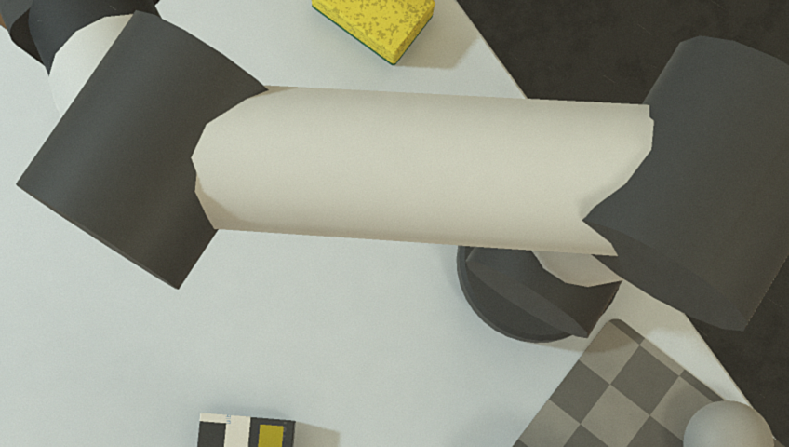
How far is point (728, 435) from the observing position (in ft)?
3.449

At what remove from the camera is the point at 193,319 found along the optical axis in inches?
44.06

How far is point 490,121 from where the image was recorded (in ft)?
2.224

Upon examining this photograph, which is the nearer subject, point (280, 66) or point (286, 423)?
point (286, 423)

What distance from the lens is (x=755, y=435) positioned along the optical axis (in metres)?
1.054

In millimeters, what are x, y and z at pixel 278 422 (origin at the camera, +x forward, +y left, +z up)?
(1082, 89, -153)

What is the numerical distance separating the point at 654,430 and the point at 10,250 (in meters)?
0.534

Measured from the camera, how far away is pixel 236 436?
3.541 ft

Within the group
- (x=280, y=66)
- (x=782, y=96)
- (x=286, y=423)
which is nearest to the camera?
(x=782, y=96)

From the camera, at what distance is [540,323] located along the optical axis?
1093mm

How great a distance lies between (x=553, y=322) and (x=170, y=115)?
40.1cm

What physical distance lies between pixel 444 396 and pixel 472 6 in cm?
81.3

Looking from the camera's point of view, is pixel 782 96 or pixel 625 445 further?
pixel 625 445

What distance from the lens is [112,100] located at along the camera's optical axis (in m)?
0.691

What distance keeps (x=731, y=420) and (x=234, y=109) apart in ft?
1.751

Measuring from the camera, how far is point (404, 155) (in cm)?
67.6

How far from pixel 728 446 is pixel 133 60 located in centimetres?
57.5

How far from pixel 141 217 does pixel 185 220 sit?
24 millimetres

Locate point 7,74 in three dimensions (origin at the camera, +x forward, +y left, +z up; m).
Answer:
(1.144, 0.316, 0.122)

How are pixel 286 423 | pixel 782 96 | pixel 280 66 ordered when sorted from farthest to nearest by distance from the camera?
1. pixel 280 66
2. pixel 286 423
3. pixel 782 96

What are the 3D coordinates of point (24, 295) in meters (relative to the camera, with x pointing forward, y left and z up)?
(1.117, 0.295, -0.058)

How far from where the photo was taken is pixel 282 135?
68.5 centimetres

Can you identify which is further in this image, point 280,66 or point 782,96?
point 280,66
